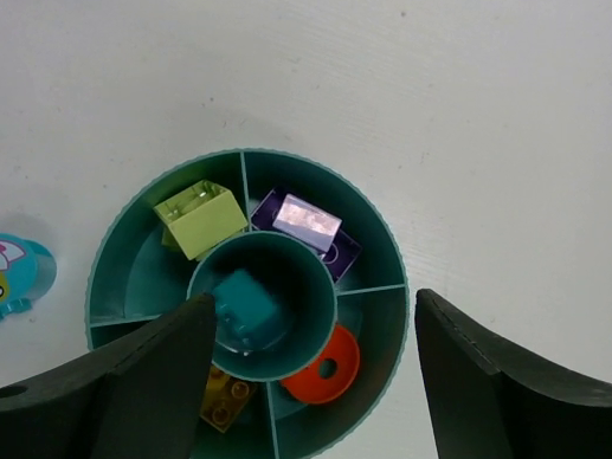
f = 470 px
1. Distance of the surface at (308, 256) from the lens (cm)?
about 20.5 centimeters
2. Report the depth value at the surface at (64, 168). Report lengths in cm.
about 30.0 centimeters
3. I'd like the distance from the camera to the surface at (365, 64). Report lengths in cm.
about 35.0 centimeters
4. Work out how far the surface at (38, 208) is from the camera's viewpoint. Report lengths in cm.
about 29.4 centimeters
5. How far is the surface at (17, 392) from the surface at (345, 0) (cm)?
about 35.1 centimeters
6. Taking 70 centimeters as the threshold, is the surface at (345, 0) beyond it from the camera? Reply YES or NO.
NO
